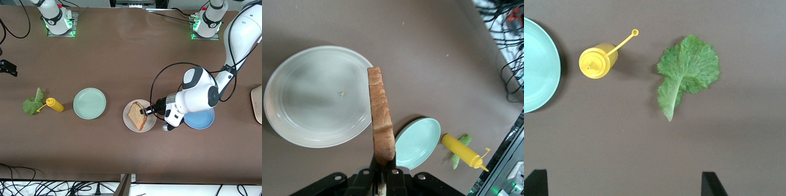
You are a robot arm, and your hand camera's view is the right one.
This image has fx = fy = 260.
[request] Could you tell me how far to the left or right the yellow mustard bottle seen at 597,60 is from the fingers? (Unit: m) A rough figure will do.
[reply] Left: 0.05 meters.
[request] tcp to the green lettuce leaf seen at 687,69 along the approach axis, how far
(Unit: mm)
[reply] 366 millimeters.
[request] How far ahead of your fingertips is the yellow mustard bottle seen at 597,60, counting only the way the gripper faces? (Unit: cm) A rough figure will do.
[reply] 23 centimeters.
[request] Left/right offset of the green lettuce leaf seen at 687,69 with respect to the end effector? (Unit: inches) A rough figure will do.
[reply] Right: 4 inches.
